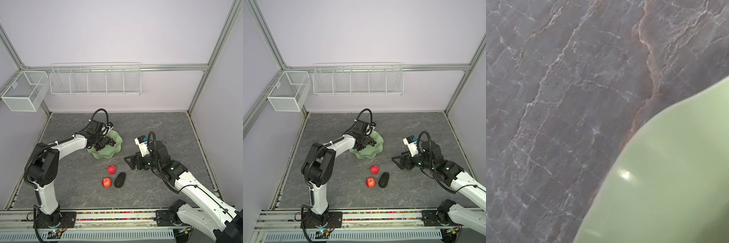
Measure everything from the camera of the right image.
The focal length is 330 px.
For this image, determine the depth of point (519, 188).
A: 144 millimetres B: 251 millimetres
Answer:
B
Kindly provide the distance between point (652, 103) and point (709, 32).
A: 52 millimetres B: 32 millimetres C: 83 millimetres
Answer:
A
Can you tell how far point (611, 22) is from the camera?
A: 232 millimetres B: 942 millimetres C: 468 millimetres
Answer:
A
Measure the straight-line distance from point (613, 129) to point (519, 188).
A: 79 millimetres B: 149 millimetres
Answer:
A
Checking: how far is point (709, 32) from my camera right now?
A: 313 millimetres B: 109 millimetres C: 185 millimetres D: 531 millimetres
Answer:
C
which is nearer, point (652, 103) or point (546, 133)
A: point (546, 133) B: point (652, 103)
Answer:
B
